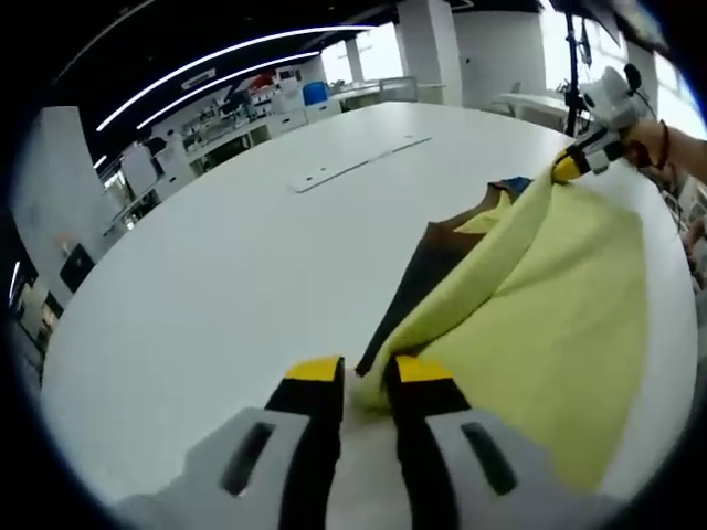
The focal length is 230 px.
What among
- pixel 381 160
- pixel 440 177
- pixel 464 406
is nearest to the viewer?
pixel 464 406

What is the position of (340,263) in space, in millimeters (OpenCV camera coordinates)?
(-20, 1, 198)

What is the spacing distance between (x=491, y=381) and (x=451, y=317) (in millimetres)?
45

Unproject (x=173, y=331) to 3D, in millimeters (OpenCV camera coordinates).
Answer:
(-196, 72, 174)

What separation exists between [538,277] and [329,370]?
0.146m

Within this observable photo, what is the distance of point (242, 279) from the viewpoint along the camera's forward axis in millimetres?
208

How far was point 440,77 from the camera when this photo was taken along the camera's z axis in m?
2.731

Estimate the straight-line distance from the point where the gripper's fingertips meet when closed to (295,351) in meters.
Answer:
0.050

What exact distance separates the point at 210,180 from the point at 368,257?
24.45 inches

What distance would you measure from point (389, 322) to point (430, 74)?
13.922 ft

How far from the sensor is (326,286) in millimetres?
182

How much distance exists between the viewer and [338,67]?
440.0cm

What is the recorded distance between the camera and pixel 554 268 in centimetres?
13.0

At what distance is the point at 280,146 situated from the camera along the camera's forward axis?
0.607 m

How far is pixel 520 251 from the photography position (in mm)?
141

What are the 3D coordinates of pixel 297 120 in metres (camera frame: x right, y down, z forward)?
(-0.626, -1.333, 1.857)

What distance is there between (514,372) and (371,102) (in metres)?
2.984

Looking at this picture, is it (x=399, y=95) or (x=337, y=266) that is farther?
(x=399, y=95)

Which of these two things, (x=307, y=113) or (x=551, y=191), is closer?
(x=551, y=191)

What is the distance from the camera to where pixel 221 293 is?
20.1cm

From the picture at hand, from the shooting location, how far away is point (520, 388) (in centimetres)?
8.9

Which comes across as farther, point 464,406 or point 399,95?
point 399,95

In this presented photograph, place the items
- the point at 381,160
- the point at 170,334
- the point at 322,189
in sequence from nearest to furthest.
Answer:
1. the point at 170,334
2. the point at 322,189
3. the point at 381,160

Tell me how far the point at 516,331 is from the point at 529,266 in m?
0.052

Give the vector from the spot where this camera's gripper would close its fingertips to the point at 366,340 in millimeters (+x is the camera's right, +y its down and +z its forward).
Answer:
(4, 0, 19)

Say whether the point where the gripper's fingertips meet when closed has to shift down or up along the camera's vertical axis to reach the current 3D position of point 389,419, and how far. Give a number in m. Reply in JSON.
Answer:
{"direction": "down", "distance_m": 0.035}

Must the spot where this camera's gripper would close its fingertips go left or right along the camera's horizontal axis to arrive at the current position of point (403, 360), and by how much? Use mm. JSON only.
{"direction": "right", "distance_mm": 22}
